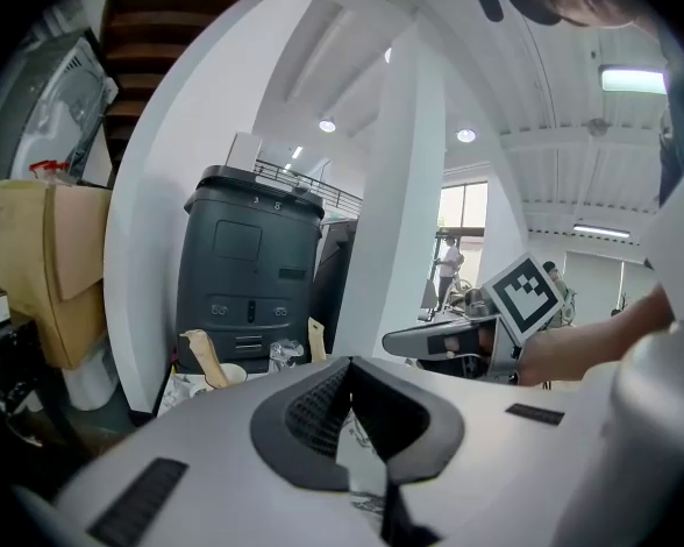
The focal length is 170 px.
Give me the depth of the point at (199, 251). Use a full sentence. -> The distance between the lens and the point at (199, 251) is 49.4 cm.
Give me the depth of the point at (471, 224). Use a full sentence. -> The distance between the lens and the point at (471, 224) is 437.9 cm.
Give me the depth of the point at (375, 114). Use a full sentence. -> The distance between the lens and the point at (375, 114) is 357.7 cm.
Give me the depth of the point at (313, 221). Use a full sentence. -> The distance between the lens and the point at (313, 221) is 71.8 cm.
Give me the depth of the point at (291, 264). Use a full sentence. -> The distance between the lens and the point at (291, 264) is 67.8 cm.
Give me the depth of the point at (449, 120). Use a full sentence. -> The distance between the lens and the point at (449, 120) is 312.2 cm.
